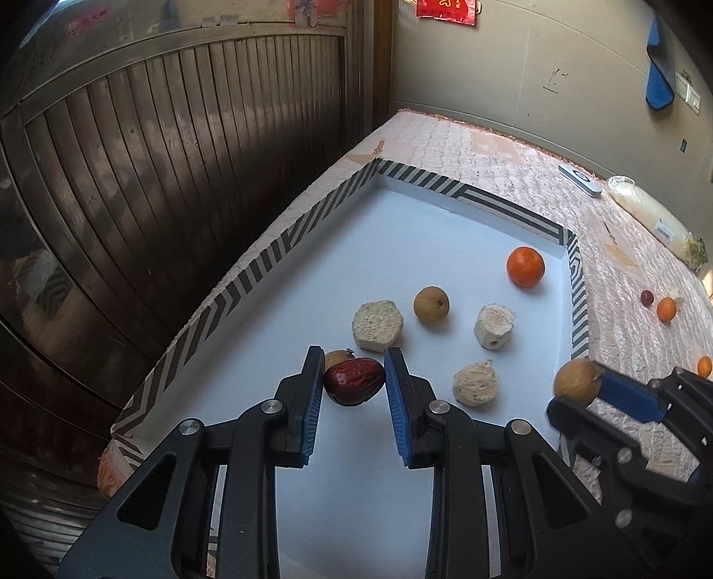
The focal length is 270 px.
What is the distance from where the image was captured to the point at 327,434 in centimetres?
13.7

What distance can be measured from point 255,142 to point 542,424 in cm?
44.8

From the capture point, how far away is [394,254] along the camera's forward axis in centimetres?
22.3

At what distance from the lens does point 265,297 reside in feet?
0.632

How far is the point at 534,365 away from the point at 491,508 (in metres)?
0.103

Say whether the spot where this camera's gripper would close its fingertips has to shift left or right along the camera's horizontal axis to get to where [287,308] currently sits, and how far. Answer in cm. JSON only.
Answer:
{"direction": "left", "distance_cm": 4.6}

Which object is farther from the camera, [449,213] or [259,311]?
[449,213]

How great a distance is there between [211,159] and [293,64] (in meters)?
0.232

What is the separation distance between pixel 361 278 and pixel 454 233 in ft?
0.346

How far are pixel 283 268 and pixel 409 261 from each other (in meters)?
0.100

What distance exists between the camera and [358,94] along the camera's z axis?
22.41 inches

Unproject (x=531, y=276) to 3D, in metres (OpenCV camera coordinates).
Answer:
(0.142, -0.012, 0.184)

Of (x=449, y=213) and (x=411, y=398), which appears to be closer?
(x=411, y=398)

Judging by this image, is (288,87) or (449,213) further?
(288,87)

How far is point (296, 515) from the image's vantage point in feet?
0.351

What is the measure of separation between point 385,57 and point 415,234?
659mm

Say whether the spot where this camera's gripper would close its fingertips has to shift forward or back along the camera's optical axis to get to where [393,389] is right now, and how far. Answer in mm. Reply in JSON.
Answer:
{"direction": "back", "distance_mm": 36}

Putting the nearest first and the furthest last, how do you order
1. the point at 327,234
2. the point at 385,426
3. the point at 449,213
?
the point at 385,426, the point at 327,234, the point at 449,213

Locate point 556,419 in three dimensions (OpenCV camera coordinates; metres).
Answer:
(0.093, 0.059, 0.090)

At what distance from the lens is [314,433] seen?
0.081 metres

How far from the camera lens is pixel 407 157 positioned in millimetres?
356

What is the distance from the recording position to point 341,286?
203 millimetres

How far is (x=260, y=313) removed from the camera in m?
0.187

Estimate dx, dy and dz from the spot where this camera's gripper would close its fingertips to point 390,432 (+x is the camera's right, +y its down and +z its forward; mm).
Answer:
(21, 44, 7)

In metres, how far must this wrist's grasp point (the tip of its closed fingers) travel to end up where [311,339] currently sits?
0.052

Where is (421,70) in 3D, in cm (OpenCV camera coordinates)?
(19.5, -62.7, 57.4)

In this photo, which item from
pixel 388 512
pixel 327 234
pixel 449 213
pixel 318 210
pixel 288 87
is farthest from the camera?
pixel 288 87
